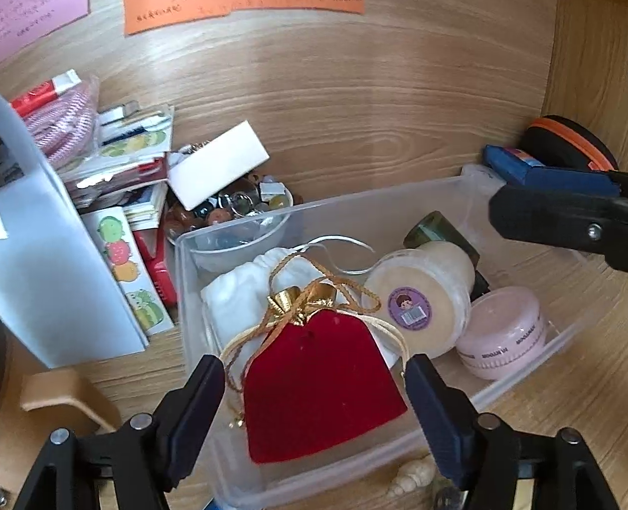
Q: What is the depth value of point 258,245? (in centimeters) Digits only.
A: 21.2
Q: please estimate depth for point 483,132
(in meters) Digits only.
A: 0.348
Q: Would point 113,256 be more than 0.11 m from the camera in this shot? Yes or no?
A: yes
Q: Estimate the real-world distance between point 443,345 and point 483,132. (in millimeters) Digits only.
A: 326
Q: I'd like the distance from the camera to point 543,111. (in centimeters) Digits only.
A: 34.0
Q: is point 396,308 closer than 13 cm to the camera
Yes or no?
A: no
